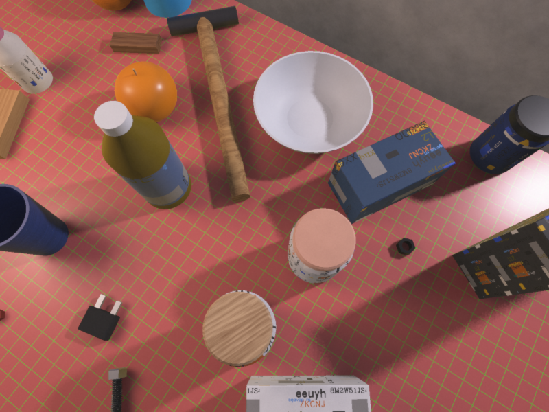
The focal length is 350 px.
pixel (286, 174) ↔ the box at (388, 171) distance	14.0 centimetres.
distance from camera to the box at (388, 171)	41.2 centimetres.
depth to pixel (368, 108)	47.1 centimetres.
pixel (416, 43) camera range	81.7 centimetres.
distance camera to the jar at (239, 328)	30.5 centimetres.
pixel (411, 26) z distance from camera	78.9 centimetres.
the cup at (35, 226) depth	38.7 centimetres.
pixel (93, 4) observed depth	59.2 centimetres.
